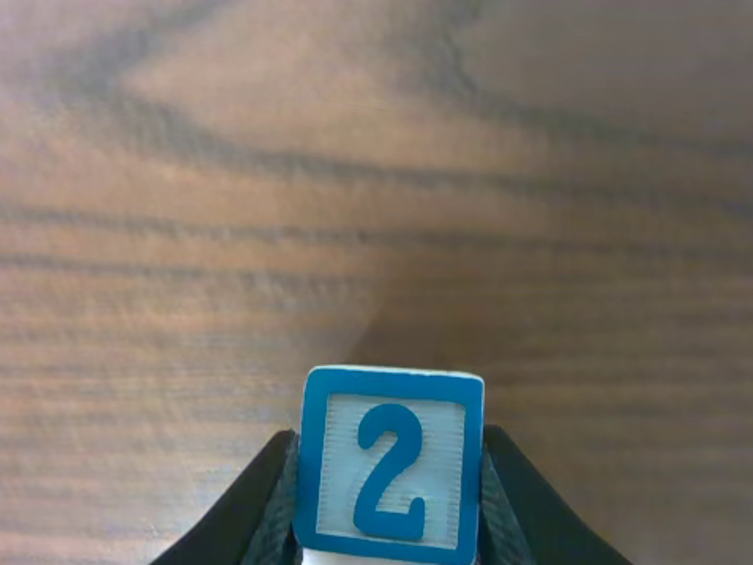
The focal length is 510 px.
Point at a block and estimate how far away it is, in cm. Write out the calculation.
Location: (392, 419)
Endpoints: (298, 458), (479, 471)
Apparent size = sqrt((479 - 298)^2 + (471 - 458)^2) = 181 px
Real size: about 2.9 cm
Distance = focal length * real size / apparent size = 510 * 2.9 / 181 = 8.2 cm
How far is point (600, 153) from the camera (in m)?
0.117
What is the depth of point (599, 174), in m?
0.116
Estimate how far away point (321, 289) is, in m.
0.120
